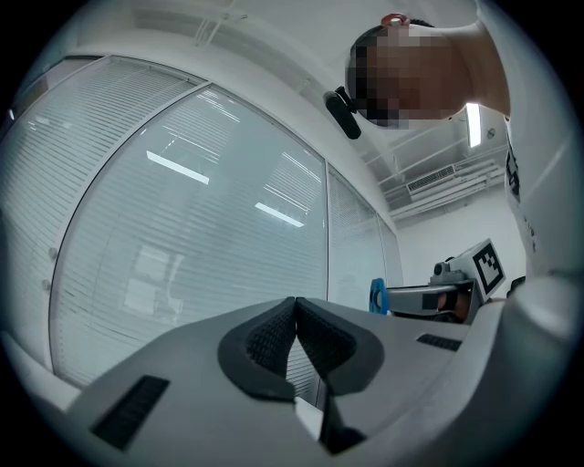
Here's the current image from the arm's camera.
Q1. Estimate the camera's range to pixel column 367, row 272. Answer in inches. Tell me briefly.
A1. The z-distance from the camera to pixel column 367, row 272 is 39.5 inches.

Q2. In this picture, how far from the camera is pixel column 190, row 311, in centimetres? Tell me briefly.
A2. From the lens, pixel column 190, row 311 is about 30.9 centimetres away.

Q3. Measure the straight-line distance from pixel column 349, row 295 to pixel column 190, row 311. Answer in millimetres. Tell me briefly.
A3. The estimated distance from pixel column 190, row 311 to pixel column 349, row 295 is 799 millimetres.

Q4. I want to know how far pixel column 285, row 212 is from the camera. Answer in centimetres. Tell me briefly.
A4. Seen from the camera, pixel column 285, row 212 lies at a depth of 63.8 centimetres.

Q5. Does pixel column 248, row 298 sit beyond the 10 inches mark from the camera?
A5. yep

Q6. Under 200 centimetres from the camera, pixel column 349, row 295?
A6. yep

